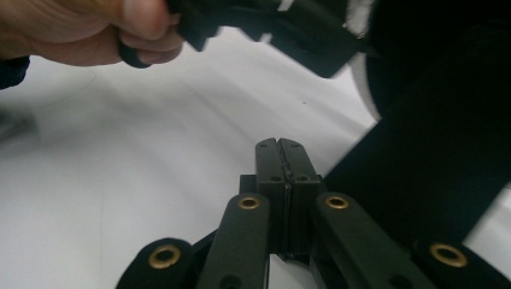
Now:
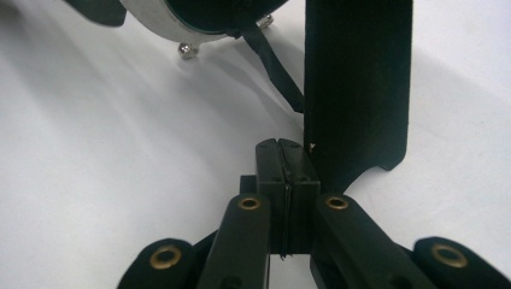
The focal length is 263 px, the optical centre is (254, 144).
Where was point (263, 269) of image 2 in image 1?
on the gripper
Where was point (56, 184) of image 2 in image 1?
out of view
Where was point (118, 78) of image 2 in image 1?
hidden
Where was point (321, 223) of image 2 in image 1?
on the gripper
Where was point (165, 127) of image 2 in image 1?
[298, 268]
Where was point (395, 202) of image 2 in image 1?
out of view
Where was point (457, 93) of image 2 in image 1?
out of view
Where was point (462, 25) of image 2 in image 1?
out of view
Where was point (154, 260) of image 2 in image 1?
on the gripper
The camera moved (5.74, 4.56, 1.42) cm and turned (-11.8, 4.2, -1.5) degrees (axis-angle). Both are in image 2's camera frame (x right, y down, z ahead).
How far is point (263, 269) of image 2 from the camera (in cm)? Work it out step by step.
In image 1: it moves with the camera, so can't triangulate
Depth by eye ≈ 4.9 cm
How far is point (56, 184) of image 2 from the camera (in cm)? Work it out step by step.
In image 1: out of view, so can't triangulate
Depth by eye ≈ 11.7 cm
